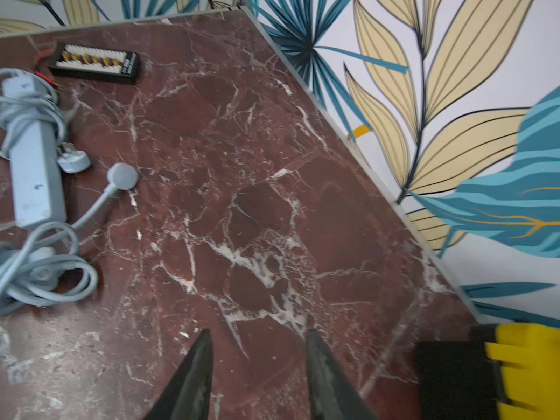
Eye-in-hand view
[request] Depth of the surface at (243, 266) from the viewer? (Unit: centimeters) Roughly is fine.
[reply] Approximately 34 cm
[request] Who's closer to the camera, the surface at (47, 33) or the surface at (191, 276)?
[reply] The surface at (191, 276)
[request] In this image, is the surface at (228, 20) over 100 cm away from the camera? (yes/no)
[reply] No
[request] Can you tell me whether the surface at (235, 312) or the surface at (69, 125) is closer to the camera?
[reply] The surface at (235, 312)
